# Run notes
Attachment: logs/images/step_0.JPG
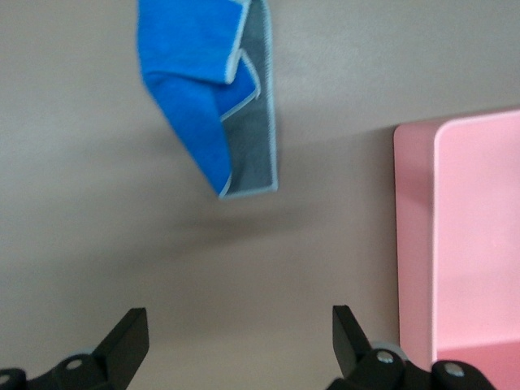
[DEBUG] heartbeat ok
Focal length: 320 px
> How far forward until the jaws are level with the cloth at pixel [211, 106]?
152 millimeters
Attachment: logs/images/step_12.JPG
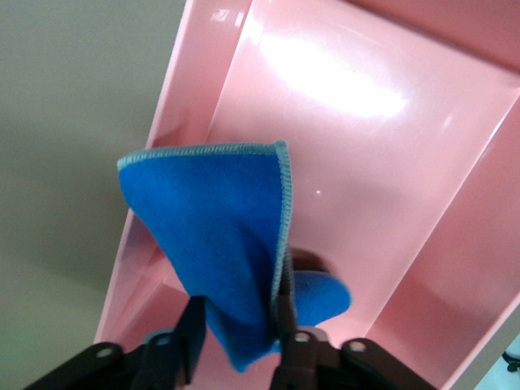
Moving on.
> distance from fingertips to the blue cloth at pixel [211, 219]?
53 millimeters
